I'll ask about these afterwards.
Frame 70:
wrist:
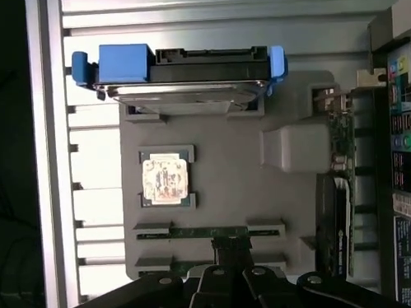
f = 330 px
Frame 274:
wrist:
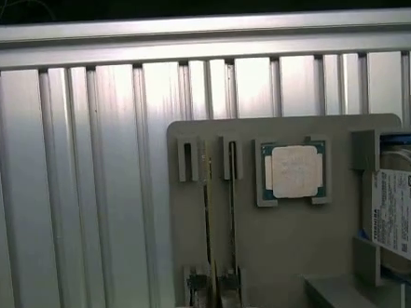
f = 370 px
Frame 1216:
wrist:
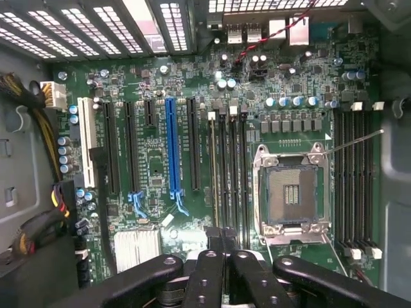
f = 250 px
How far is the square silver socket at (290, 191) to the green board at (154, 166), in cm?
14.0 cm

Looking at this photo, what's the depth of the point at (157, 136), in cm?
25.2 cm

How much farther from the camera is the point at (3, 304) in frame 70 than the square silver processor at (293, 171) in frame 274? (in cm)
89.2 cm

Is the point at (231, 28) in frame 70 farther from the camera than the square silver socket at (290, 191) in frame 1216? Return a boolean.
true

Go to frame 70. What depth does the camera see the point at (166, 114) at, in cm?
29.9 cm

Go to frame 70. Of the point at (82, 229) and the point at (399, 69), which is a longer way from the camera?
the point at (82, 229)

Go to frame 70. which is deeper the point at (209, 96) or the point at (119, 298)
the point at (209, 96)

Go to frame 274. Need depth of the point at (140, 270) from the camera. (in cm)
32.0 cm

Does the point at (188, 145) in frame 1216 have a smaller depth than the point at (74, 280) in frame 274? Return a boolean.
true

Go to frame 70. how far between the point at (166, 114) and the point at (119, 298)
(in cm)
22.2 cm

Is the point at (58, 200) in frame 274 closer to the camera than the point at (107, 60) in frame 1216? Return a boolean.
false

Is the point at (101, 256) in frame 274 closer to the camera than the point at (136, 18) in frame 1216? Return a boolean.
false

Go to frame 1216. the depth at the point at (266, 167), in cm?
25.1 cm

